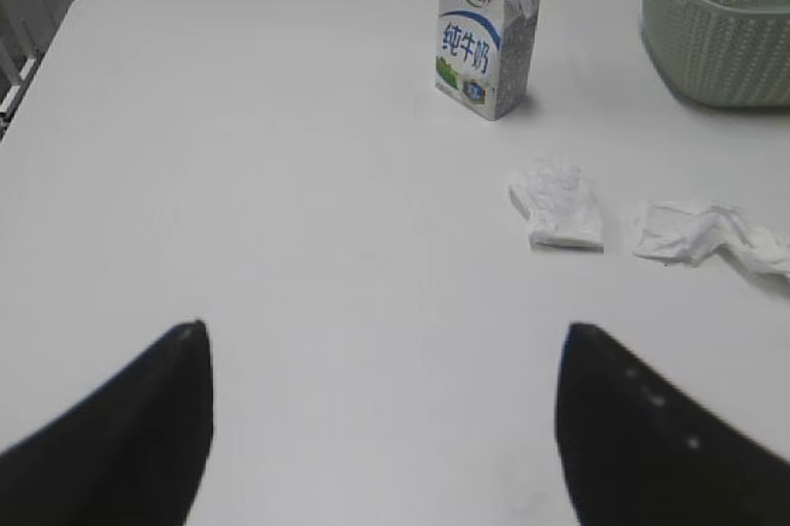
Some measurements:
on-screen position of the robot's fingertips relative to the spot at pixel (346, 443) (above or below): Above
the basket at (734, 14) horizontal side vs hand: Right
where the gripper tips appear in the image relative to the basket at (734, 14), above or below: Below
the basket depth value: 46 cm
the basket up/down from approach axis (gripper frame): Up by 2 cm
